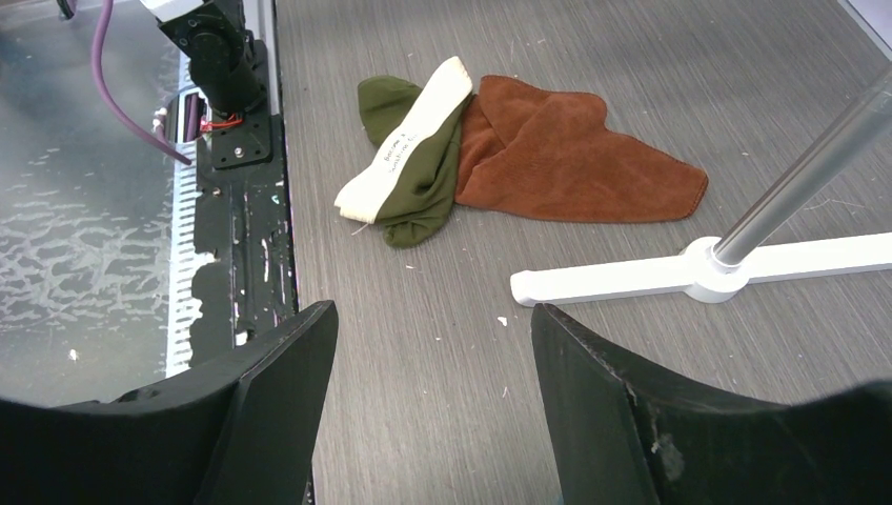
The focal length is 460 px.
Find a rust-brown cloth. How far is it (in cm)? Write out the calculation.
Location: (549, 168)
Endpoints: (463, 137), (707, 184)
Size in pixels = √((707 − 463)² + (184 − 137)²) = 248 px
Real size ≈ 25.5 cm
Depth = focal length × real size / size in pixels = 460 × 25.5 / 248 = 47.3 cm
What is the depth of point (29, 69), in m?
0.617
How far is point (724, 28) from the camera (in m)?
0.558
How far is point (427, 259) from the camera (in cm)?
46.0
